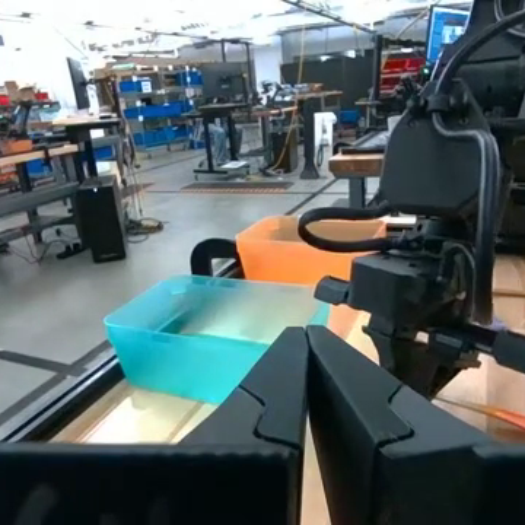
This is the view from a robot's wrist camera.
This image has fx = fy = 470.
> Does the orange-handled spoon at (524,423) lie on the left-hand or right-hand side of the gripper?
right
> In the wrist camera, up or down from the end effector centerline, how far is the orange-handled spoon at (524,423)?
down by 7 in
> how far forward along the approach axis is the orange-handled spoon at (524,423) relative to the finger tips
roughly 7 in
